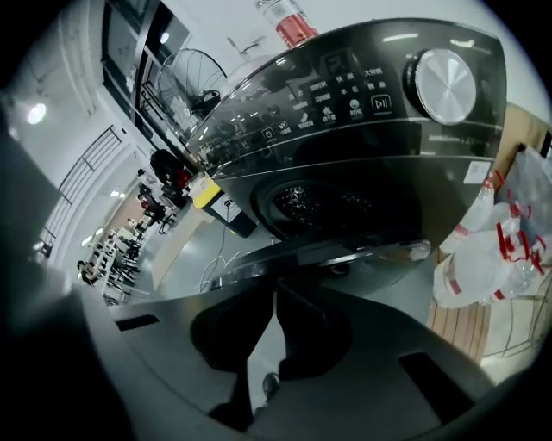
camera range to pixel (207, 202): 865 mm
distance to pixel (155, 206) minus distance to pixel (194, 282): 1456 mm
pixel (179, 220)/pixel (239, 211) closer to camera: pixel (239, 211)
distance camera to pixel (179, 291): 1183 mm
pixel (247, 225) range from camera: 1167 mm
